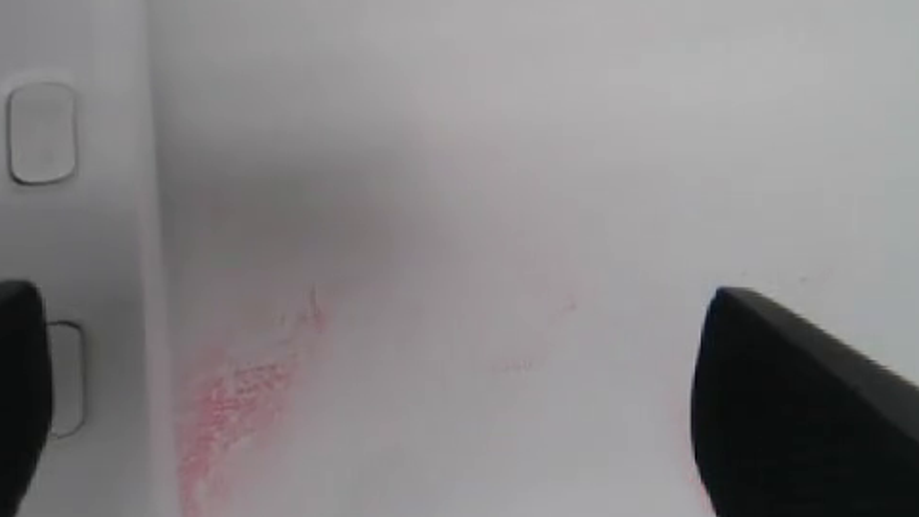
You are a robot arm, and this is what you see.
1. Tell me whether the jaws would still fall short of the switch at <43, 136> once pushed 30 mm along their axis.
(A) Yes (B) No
A
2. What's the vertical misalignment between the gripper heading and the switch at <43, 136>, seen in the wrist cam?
16 mm up
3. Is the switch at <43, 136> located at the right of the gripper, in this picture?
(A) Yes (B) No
B
